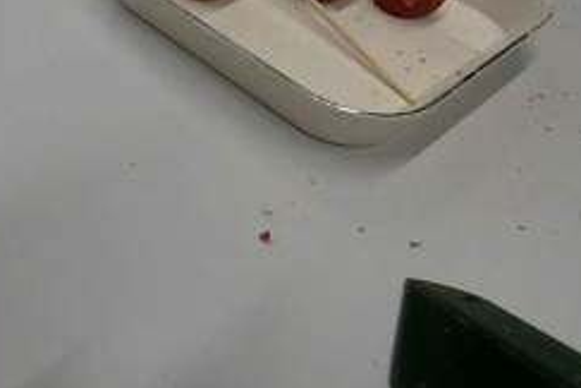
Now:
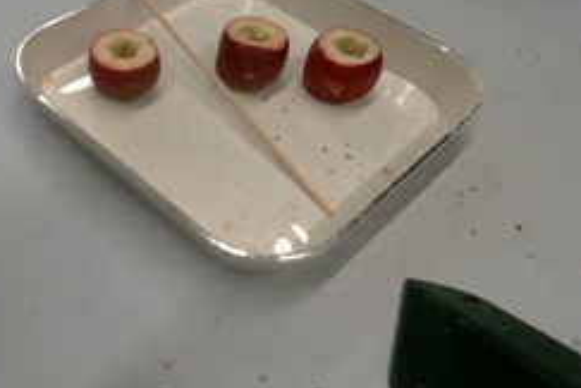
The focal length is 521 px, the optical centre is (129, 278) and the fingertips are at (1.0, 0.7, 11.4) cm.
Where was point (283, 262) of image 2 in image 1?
[375, 119]
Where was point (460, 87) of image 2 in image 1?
[527, 5]
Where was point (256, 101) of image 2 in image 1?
[330, 10]
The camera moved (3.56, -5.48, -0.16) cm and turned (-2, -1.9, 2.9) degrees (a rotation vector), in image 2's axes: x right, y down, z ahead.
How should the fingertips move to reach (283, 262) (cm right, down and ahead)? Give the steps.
Same point in image 1: (375, 119)
Lens distortion: small
Without the rotation = (375, 119) rotated by (2, 1.9, -2.9) degrees = (390, 83)
Disparity in y = 83 - 262 = -179 px
Pixels from centre = 83 - 278 = -195 px
Depth = (focal length × move down - pixels from centre × move ahead) / disparity = (521 × (-5.48) - (-195) × (-0.16)) / (-179) = (-2855.08 - 31.2) / (-179) = -2886.28 / (-179) = 16.1 cm
Right of the camera = (x - centre x) × depth / focal length = (283 - 129) × 16.1 / 521 = 4.8 cm
Down from the camera = (y - centre y) × depth / focal length = (262 - 278) × 16.1 / 521 = -0.5 cm
From the fingertips = (right, down, depth) - fingertips = (4.8, -0.5, 16.1) - (1.0, 0.7, 11.4) = (3.8, -1.2, 4.7) cm
Is that point where the fingertips would close? no
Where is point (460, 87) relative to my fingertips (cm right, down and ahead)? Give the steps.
Same point in image 1: (527, 5)
Lens distortion: small
Without the rotation = (527, 5) rotated by (2, 1.9, -2.9) degrees = (548, -48)
Disparity in y = -48 - 87 = -135 px
Pixels from centre = -48 - 278 = -326 px
Depth = (focal length × move down - pixels from centre × move ahead) / disparity = (521 × (-5.48) - (-326) × (-0.16)) / (-135) = (-2855.08 - 52.16) / (-135) = -2907.24 / (-135) = 21.5 cm
Right of the camera ≈ 13.8 cm
Down from the camera ≈ -8.0 cm
From the fingertips = (right, down, depth) - fingertips = (13.8, -8.0, 21.5) - (1.0, 0.7, 11.4) = (12.8, -8.7, 10.1) cm
Is that point where the fingertips would close? no
